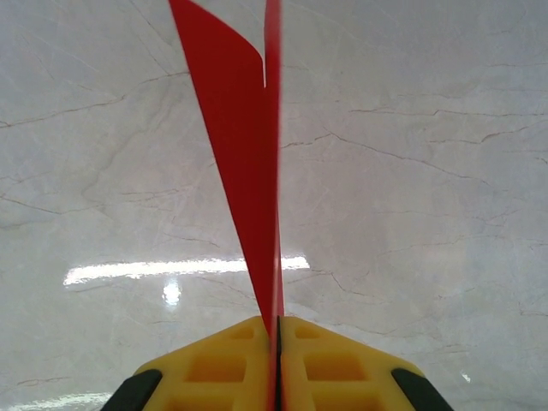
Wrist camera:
Tell me if the spot at pixel (172, 128) is nearer to the camera than 87 mm. (Y/N) -> N
Check whether the distance from the camera to the spot at pixel (391, 40) is below 230 mm. (Y/N) -> Y
what depth is the spot at pixel (78, 388) at -> 222 mm
Depth to the spot at pixel (186, 271), please. -> 204 mm
Estimate the distance between the camera and the spot at pixel (372, 257). -> 213 mm
Distance, the spot at pixel (372, 257) to the spot at pixel (391, 40)? -> 125 mm
